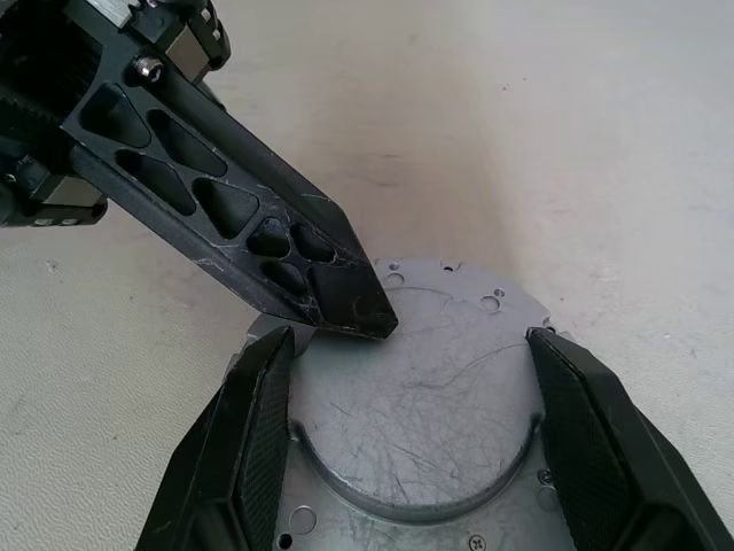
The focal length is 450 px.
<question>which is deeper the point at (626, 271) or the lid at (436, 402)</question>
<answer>point at (626, 271)</answer>
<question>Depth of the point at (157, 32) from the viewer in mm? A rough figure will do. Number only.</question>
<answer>89</answer>
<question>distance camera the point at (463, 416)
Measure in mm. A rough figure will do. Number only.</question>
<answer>93</answer>
